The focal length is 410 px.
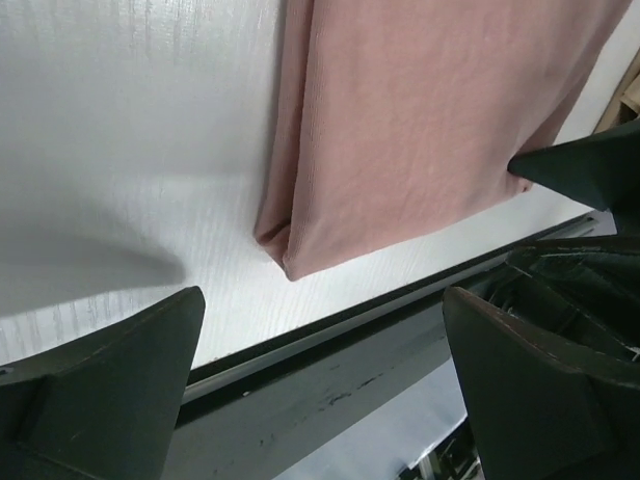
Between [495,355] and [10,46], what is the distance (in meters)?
0.13

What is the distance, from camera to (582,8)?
0.757 feet

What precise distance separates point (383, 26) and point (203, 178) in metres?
0.08

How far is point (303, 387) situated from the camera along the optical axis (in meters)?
0.27

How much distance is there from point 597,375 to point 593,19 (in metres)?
0.27

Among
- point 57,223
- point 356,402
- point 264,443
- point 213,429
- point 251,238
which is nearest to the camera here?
point 57,223

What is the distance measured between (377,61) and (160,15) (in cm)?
8.1

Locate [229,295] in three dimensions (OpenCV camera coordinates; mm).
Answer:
(-39, 24, 171)

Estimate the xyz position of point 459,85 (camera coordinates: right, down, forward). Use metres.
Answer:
(0.066, -0.073, 0.193)

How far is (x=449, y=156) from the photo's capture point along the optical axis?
0.22 metres

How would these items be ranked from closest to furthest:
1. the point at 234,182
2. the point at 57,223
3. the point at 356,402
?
the point at 57,223 < the point at 234,182 < the point at 356,402

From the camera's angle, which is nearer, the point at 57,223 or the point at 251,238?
the point at 57,223

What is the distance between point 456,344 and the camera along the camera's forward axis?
5.21 inches

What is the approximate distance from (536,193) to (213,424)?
1.099 feet

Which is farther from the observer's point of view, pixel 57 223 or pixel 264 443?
pixel 264 443

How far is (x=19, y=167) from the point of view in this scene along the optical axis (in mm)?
96

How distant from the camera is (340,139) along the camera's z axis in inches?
6.32

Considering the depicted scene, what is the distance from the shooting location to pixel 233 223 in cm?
15.0

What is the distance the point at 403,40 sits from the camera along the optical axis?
6.06 inches

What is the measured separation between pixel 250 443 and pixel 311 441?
0.313 feet

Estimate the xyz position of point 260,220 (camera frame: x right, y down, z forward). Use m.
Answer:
(-0.024, -0.007, 0.158)

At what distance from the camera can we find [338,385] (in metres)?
0.31

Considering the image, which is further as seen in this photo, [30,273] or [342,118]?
[342,118]
